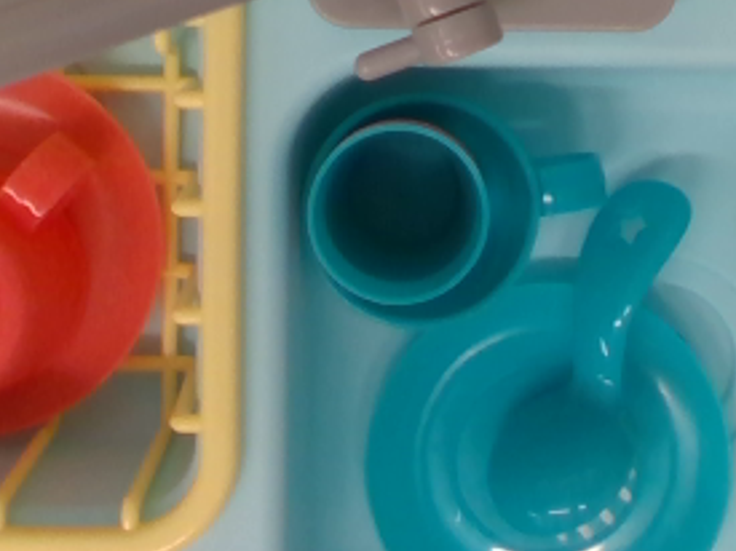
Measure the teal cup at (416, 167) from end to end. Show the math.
Actual size ≈ 5.5 cm
Edges: (365, 108), (513, 277)
Size in pixels = √((513 − 365)² + (277 − 108)²) = 225 px
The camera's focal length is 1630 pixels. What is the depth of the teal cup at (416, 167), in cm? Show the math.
Distance from the camera = focal length × actual size ÷ size in pixels = 1630 × 5.5 ÷ 225 = 39.8 cm
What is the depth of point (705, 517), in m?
0.43
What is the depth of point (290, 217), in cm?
37.9
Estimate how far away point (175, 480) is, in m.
0.39
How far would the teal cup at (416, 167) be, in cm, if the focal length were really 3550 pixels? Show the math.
Distance from the camera = focal length × actual size ÷ size in pixels = 3550 × 5.5 ÷ 225 = 86.8 cm
